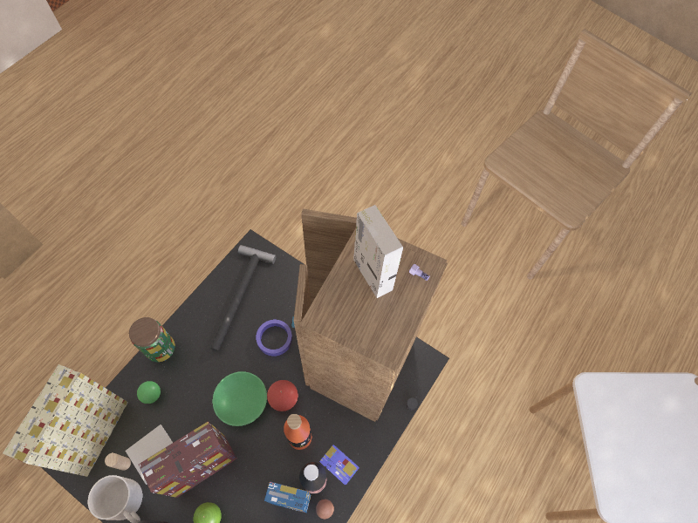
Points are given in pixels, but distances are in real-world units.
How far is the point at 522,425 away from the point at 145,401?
1.424 m

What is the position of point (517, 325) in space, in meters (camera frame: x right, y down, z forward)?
(0.719, 0.273, 2.256)

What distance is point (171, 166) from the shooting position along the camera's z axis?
2.581 meters

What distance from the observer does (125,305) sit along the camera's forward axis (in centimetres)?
225.0

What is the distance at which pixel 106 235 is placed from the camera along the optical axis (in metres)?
2.400

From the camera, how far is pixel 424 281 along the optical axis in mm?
1015

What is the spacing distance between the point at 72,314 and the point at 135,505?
1.234 meters

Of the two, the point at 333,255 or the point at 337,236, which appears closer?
the point at 337,236

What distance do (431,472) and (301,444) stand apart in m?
0.895

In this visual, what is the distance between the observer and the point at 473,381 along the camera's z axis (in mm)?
2142

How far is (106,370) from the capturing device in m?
2.124

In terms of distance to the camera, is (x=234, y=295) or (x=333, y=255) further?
(x=234, y=295)

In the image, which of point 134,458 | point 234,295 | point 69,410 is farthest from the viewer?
point 234,295

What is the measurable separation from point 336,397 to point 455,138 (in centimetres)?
176.9

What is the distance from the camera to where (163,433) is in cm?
134.4

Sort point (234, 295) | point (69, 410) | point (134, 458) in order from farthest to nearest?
point (234, 295), point (134, 458), point (69, 410)

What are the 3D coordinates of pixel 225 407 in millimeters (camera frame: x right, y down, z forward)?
(-321, 379, 1375)

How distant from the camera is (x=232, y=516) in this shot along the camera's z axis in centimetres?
126.9

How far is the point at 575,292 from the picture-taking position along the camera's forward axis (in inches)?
91.88

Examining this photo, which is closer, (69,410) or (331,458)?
(69,410)

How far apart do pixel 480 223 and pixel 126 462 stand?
1.792m

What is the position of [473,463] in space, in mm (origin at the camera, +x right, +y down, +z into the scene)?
(470, 763, 2001)

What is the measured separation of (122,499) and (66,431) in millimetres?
255
